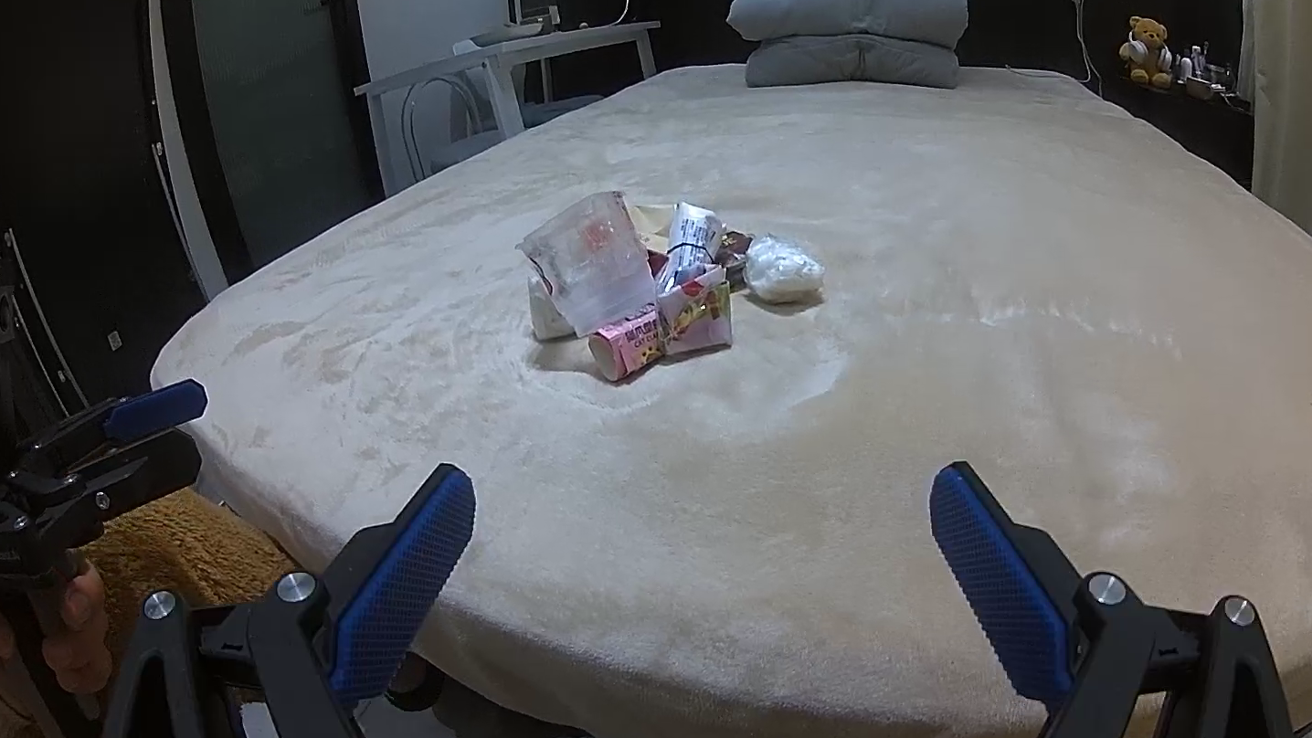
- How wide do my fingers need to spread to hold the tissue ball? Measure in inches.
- Close to 2.4 inches.
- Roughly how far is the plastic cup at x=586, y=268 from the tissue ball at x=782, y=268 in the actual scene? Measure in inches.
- About 5.4 inches apart.
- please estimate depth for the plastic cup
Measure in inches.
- The plastic cup sits about 13.2 inches away.
